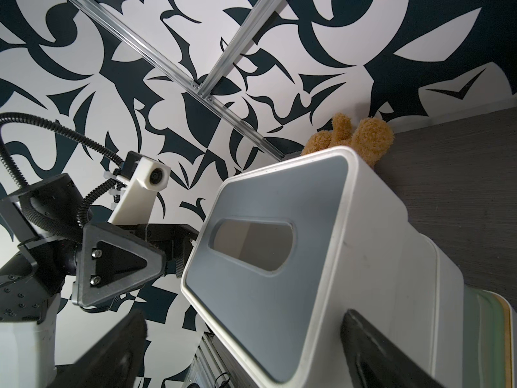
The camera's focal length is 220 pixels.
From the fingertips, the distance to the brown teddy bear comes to 416 millimetres.
